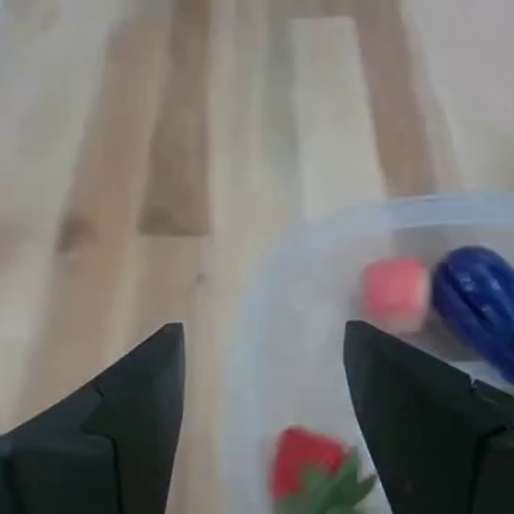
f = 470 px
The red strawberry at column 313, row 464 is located 6.8 centimeters from the end effector's fingertips.
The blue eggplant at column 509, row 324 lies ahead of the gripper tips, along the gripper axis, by 5.8 centimeters.
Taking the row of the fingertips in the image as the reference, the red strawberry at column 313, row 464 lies below it.
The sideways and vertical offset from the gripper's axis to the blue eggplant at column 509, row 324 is 9.7 centimeters right and 2.8 centimeters down.
